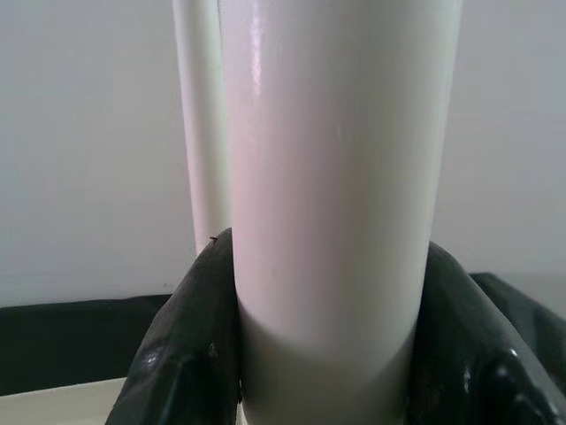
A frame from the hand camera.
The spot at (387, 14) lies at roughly 5cm from the camera.
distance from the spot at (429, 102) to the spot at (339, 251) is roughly 3cm
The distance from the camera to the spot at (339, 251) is 6cm.
